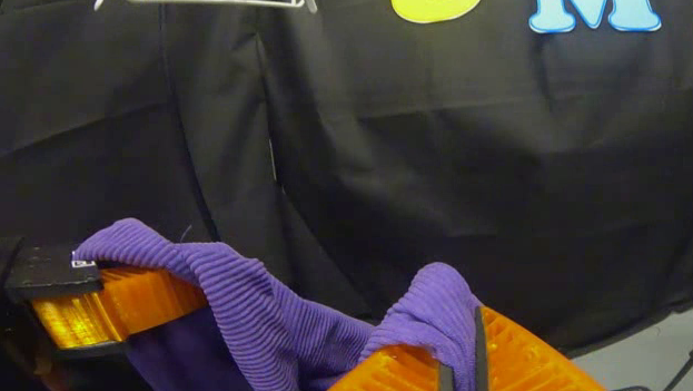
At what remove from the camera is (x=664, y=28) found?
467mm

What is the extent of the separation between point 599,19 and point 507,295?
2.762 feet

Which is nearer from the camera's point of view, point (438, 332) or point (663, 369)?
point (438, 332)

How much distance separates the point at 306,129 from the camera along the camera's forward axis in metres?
1.052

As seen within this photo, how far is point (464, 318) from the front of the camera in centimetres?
12.1

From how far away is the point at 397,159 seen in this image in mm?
907

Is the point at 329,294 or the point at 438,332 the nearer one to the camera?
the point at 438,332

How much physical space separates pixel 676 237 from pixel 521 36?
30.19 inches

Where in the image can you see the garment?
(260, 323)

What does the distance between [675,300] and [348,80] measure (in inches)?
54.60

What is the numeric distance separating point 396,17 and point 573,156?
0.602 m

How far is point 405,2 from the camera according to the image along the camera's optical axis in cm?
80.8

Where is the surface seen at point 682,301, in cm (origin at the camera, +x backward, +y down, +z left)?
(-82.5, 52.4, -115.1)

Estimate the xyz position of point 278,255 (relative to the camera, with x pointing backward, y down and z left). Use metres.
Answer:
(-1.231, 0.238, 0.247)

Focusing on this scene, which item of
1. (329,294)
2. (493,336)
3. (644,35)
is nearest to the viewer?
(493,336)

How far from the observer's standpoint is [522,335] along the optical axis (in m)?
0.108

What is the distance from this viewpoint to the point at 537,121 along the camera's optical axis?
0.687m

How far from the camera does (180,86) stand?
95.1 centimetres
